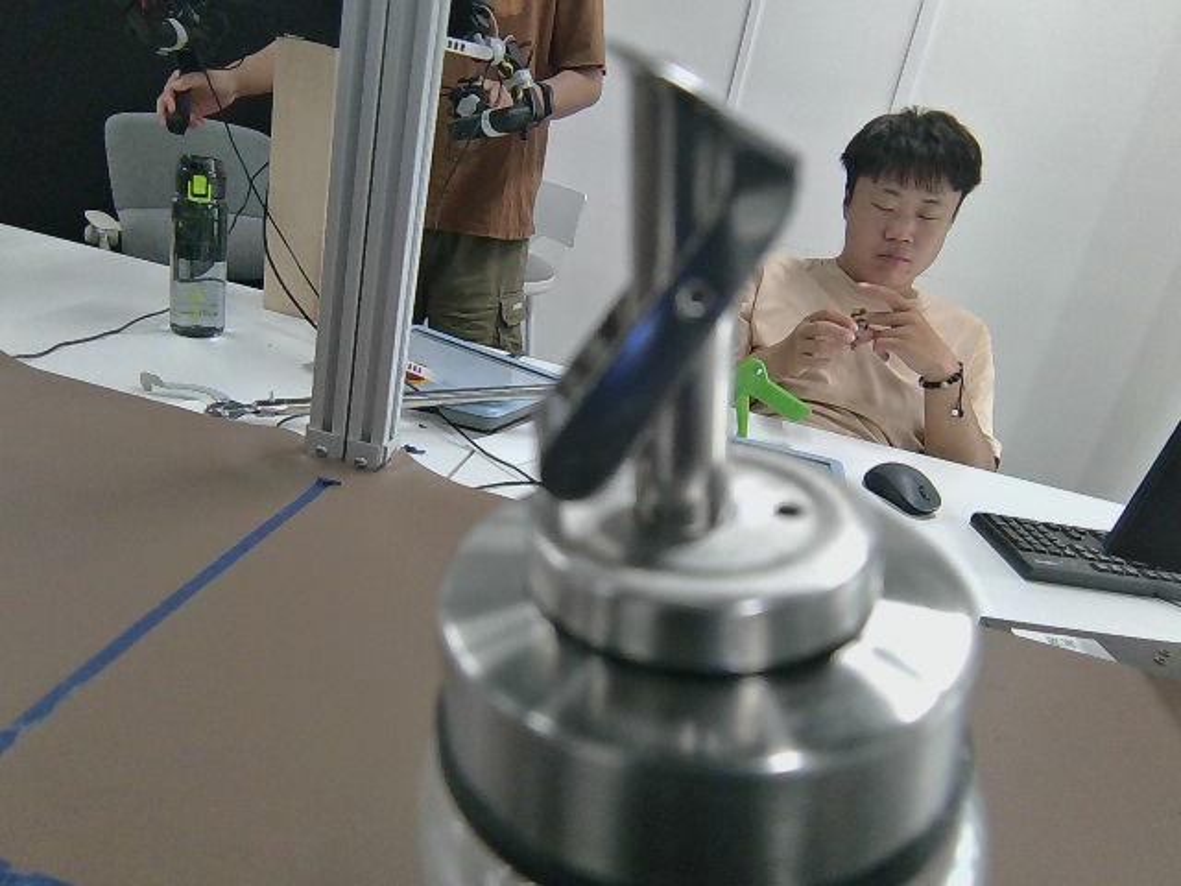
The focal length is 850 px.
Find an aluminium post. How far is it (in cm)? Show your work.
Location: (379, 220)
Endpoints: (327, 227), (421, 237)
Apparent size = sqrt((421 - 327)**2 + (237 - 227)**2) = 95 px
True size ~ 6.4 cm
Distance from the camera = focal length * true size / apparent size = 850 * 6.4 / 95 = 57.3 cm
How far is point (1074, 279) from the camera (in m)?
2.315
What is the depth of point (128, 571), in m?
0.494
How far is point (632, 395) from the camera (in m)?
0.144
